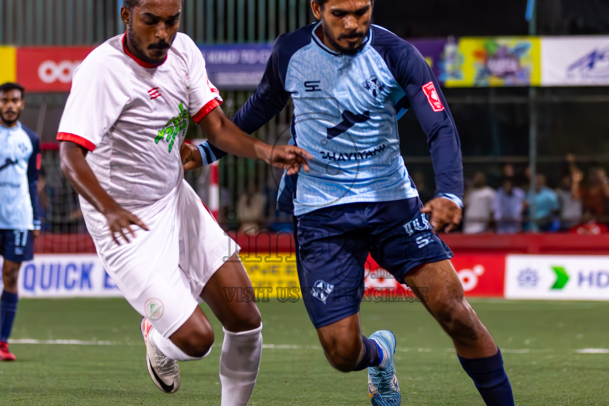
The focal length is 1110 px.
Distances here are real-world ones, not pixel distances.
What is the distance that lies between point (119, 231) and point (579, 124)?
16.6 meters

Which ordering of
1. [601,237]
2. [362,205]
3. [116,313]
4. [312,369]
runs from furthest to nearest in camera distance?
1. [601,237]
2. [116,313]
3. [312,369]
4. [362,205]

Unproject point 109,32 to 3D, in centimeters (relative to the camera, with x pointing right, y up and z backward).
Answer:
(-382, 334, -2177)

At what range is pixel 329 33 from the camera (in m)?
5.02

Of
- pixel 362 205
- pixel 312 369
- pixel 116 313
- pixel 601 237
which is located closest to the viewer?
pixel 362 205

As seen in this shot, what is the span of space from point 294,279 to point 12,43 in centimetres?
1043

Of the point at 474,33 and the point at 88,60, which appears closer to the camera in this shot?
the point at 88,60

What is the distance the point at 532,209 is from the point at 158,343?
15450 millimetres

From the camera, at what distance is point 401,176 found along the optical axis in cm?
514

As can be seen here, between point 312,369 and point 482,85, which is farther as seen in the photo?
point 482,85

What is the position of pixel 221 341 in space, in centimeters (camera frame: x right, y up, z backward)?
(-87, -145, -1164)

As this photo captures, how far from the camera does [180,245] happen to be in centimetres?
540

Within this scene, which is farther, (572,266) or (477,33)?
(477,33)

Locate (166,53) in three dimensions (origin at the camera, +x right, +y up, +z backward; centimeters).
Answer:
(-64, 69, -517)

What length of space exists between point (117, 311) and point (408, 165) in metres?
7.27

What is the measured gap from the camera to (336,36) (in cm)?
497

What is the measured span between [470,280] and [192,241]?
13.1 metres

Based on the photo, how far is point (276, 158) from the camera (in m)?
4.98

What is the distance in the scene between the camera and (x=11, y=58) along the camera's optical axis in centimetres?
2121

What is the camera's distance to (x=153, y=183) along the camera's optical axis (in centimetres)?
527

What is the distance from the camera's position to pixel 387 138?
509 cm

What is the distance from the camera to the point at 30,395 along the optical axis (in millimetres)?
7372

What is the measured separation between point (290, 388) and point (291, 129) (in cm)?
292
